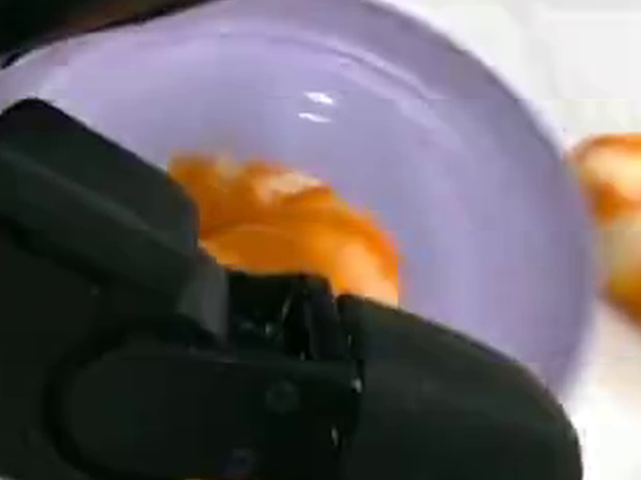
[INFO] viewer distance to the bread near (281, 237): 20.1cm
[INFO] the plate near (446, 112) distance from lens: 30.2cm
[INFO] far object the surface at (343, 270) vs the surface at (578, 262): The surface at (578, 262)
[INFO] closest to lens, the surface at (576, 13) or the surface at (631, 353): The surface at (631, 353)
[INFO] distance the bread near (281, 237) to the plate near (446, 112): 12.5cm
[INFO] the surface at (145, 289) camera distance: 8.7cm
